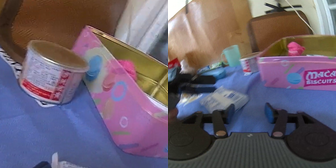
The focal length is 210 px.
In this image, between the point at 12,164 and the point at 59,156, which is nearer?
the point at 12,164

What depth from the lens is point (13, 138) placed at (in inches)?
6.91

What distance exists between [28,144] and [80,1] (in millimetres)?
386

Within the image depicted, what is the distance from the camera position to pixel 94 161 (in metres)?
0.192

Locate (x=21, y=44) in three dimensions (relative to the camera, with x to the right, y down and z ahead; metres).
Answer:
(-0.128, -0.082, 0.414)

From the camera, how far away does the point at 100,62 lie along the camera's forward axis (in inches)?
12.68

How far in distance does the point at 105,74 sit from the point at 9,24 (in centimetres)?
23.2

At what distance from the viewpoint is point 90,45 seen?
37.6 cm

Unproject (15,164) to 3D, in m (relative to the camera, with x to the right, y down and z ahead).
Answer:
(-0.055, 0.061, 0.151)

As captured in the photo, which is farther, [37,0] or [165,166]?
[37,0]

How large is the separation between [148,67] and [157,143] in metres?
0.340

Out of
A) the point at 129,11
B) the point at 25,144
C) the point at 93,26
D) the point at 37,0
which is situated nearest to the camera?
the point at 25,144

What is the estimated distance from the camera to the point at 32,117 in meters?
0.213

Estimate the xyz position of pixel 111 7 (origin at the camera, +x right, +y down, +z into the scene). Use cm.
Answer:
(6.9, -21.1, 54.7)

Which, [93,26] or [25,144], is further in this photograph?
[93,26]

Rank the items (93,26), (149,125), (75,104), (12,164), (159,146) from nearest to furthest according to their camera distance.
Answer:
(12,164), (149,125), (159,146), (75,104), (93,26)

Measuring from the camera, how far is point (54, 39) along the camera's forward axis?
0.481m

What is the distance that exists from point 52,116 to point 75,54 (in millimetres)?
102

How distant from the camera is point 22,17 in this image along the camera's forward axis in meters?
0.406

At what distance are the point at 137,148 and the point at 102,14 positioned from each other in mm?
400

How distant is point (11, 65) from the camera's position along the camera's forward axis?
296 millimetres

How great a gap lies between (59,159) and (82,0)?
1.298ft

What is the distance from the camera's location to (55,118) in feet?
0.755
